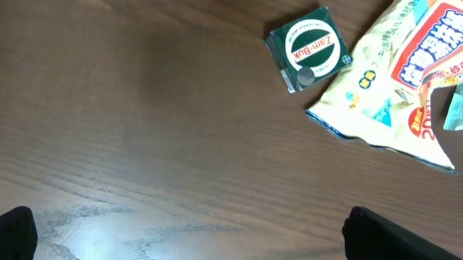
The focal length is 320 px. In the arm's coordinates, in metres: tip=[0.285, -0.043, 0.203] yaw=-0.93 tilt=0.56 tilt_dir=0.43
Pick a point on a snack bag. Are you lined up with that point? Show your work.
Snack bag: at (428, 45)
Where the gripper would land: (156, 167)
Error right in the picture ≈ 0.242 m
Error up in the picture ≈ 0.114 m
Picture right, in the arm's axes = (cos(yaw), sin(yaw)) = (cos(-0.93), sin(-0.93)) = (0.598, -0.802)
Picture up, in the arm's axes = (-sin(yaw), cos(yaw)) = (0.802, 0.598)
Move = error right · picture right + error up · picture up = 0.242 · (0.598, -0.802) + 0.114 · (0.802, 0.598) = (0.236, -0.126) m
Target = tip + move = (0.285, -0.043) + (0.236, -0.126) = (0.521, -0.169) m
Length of the move = √(0.236² + (-0.126)²) = 0.268 m
Lined up (within 0.02 m)? 0.268 ≥ 0.02, so no
